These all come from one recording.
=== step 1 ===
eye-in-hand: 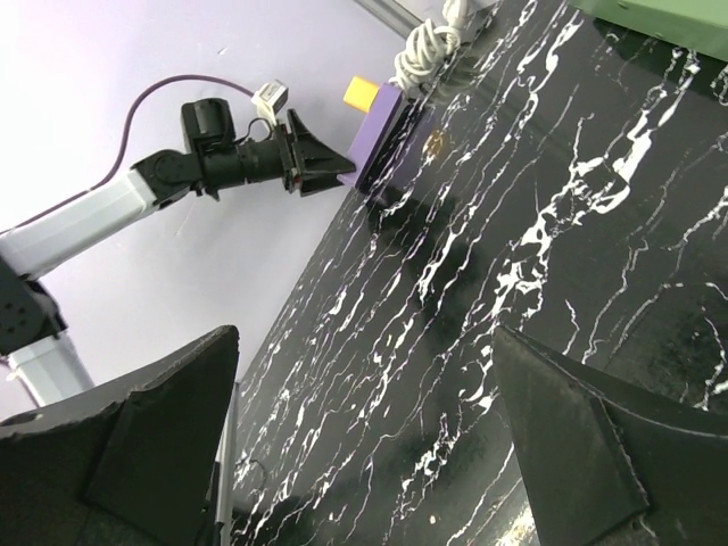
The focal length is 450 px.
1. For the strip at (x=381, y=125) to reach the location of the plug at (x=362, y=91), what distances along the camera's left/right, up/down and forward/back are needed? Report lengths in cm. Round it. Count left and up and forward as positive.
3, 6, 2
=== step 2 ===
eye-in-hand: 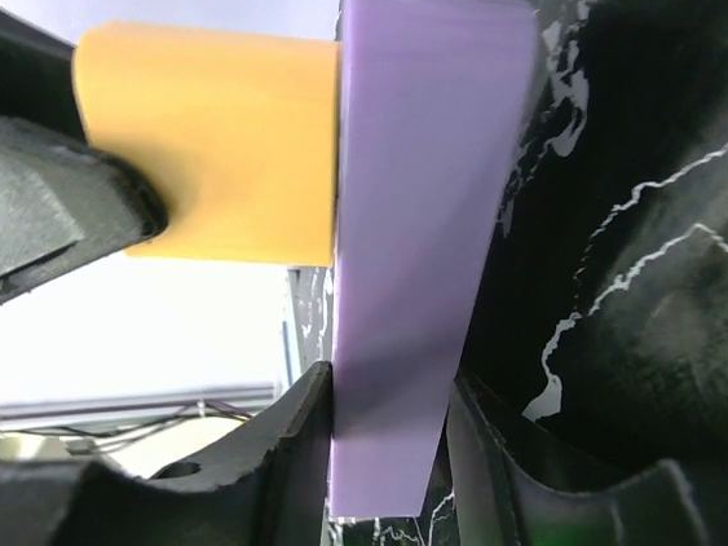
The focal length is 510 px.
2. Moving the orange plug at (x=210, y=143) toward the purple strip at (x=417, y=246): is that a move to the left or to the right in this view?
right
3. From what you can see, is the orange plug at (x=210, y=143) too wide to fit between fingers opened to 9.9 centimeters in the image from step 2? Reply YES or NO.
NO.
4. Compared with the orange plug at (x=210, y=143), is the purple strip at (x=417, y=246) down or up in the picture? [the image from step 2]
down
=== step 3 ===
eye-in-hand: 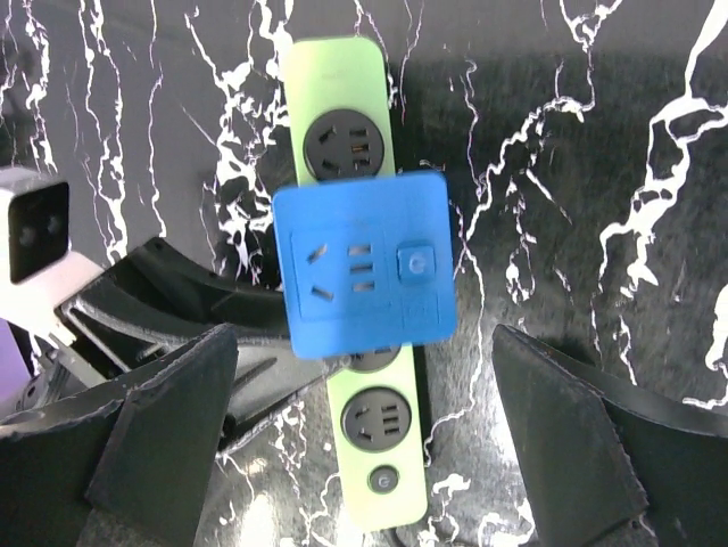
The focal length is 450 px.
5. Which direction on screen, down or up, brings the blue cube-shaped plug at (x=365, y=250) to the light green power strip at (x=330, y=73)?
up
